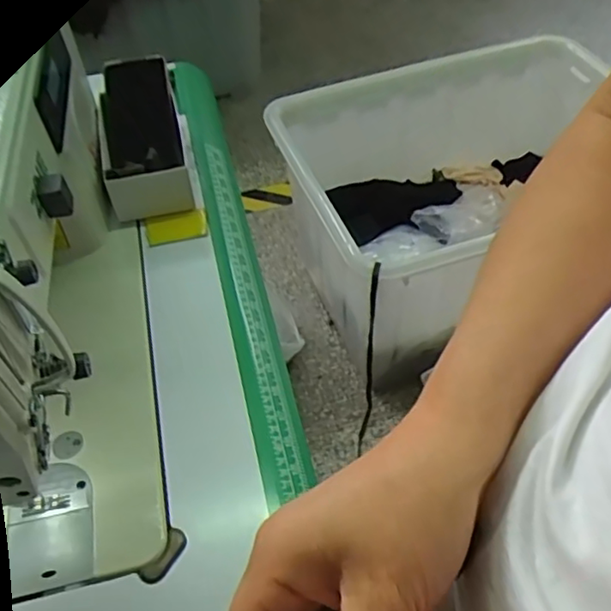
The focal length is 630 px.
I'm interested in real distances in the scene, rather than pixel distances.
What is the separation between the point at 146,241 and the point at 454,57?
1.270m

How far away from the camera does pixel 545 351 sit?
0.875ft

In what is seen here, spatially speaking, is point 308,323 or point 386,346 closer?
point 386,346

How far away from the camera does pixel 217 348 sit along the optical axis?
635 millimetres

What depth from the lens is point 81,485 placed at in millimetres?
504

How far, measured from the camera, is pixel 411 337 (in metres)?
1.277

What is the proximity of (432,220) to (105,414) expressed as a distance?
3.613 feet

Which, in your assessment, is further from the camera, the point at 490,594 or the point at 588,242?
the point at 588,242

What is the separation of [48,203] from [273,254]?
140.5cm

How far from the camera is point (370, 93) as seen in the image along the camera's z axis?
1.587 meters

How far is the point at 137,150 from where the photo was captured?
721mm

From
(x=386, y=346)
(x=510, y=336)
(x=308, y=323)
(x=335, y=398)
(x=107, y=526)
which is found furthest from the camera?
(x=308, y=323)

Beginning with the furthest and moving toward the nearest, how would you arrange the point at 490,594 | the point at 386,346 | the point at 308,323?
the point at 308,323 > the point at 386,346 > the point at 490,594

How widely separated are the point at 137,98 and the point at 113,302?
0.937ft

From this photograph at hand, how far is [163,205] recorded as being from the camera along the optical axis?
70.7 centimetres

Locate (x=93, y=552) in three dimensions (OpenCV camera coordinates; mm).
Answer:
(-157, 184, 466)

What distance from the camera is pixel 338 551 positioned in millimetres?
219

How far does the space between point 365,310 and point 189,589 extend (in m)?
0.747

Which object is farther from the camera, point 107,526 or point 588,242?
point 107,526

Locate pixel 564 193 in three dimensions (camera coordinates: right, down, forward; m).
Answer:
(0.122, -0.053, 0.296)

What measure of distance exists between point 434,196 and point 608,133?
1429 mm

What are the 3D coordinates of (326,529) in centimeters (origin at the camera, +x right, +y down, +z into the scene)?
(0.7, 7.9, 22.1)

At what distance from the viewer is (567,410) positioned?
0.243 meters
